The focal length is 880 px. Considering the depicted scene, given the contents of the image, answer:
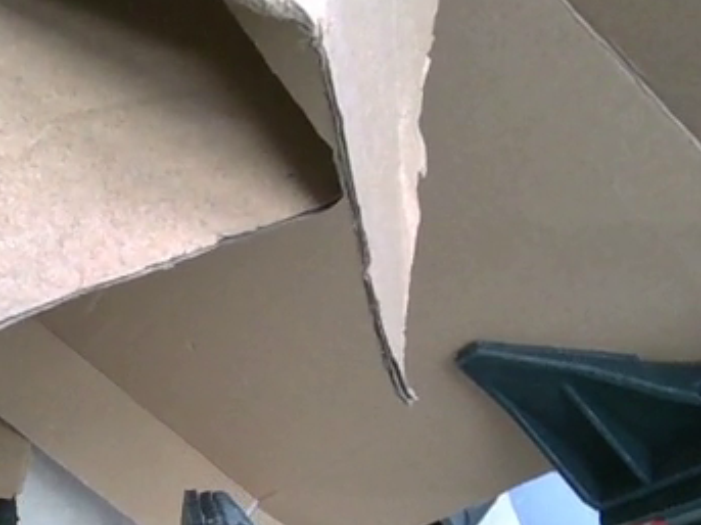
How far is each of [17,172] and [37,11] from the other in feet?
0.081

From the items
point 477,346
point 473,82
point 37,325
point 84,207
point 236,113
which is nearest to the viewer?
point 84,207

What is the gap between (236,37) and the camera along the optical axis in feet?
0.402

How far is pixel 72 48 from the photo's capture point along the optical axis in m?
0.100

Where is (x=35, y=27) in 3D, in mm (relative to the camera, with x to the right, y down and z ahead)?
(-36, -27, 98)

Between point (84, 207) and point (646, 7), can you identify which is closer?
point (84, 207)

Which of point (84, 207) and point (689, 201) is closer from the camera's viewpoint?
point (84, 207)

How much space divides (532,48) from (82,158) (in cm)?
21.0

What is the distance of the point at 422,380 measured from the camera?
0.358m

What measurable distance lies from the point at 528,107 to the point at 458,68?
0.024 metres

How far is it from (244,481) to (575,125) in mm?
230

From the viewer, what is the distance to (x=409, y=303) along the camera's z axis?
1.106ft

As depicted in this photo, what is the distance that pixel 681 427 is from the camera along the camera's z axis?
13.04 inches

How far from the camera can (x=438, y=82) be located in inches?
11.48

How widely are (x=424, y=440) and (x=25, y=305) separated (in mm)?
318

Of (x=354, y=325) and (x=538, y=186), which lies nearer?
(x=538, y=186)

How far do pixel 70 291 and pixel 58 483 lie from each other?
13.34 inches

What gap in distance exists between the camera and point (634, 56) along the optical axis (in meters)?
0.274

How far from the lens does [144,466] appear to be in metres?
0.390

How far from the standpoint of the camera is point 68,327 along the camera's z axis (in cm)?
38.7

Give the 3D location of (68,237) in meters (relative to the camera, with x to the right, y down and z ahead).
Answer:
(-0.028, -0.003, 0.085)

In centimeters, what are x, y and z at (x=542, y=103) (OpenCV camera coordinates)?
(5.5, -4.7, 28.9)

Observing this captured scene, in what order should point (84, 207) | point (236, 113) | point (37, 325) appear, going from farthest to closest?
1. point (37, 325)
2. point (236, 113)
3. point (84, 207)
